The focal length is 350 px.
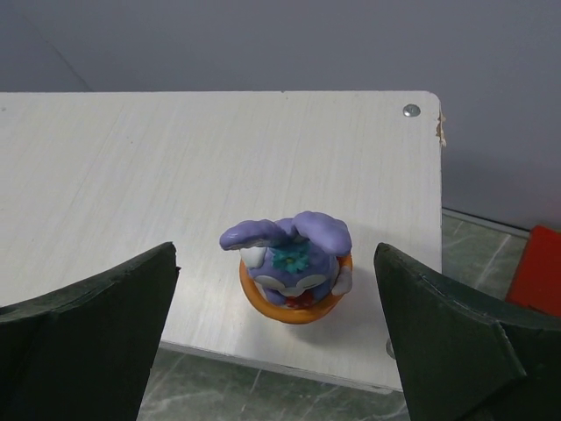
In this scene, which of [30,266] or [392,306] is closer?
[392,306]

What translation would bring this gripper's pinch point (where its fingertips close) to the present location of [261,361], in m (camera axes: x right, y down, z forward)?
(-0.008, 0.064, 0.036)

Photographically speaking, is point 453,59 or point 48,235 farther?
point 453,59

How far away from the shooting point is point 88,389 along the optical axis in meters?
0.09

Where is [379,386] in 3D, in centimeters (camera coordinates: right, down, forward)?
(4.6, 8.8, 16.9)

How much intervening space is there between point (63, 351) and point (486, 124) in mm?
446

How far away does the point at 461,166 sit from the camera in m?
0.48

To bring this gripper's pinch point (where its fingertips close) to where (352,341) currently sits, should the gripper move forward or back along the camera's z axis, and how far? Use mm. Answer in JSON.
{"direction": "forward", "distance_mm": 31}

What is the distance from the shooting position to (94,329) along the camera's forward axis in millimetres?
87

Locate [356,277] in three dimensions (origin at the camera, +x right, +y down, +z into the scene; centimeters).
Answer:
(3.9, 3.9, 19.6)

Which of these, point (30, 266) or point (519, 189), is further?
point (519, 189)

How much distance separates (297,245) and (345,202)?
10.1 cm

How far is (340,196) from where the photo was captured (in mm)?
222

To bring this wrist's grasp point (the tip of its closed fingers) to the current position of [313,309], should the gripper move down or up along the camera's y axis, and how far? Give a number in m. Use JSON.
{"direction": "down", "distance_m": 0.026}

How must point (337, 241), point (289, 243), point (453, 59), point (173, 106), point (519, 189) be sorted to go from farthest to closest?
1. point (519, 189)
2. point (453, 59)
3. point (173, 106)
4. point (289, 243)
5. point (337, 241)

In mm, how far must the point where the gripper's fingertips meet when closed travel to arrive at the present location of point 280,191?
88

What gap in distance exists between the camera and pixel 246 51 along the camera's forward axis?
0.45 m

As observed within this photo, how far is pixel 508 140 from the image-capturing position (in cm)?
40.4

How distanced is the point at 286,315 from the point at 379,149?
0.441ft

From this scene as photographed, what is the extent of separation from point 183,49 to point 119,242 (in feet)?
1.20

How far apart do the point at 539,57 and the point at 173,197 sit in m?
0.34

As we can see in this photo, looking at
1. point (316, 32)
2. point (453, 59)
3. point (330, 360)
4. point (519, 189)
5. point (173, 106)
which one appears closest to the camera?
point (330, 360)

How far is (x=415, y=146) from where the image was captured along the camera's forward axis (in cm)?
22.9

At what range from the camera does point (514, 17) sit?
0.28 m

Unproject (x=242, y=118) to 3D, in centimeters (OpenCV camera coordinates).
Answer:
(-3.5, -7.1, 27.1)

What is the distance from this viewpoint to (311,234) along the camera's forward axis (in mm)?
102

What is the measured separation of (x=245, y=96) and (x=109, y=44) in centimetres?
42.0
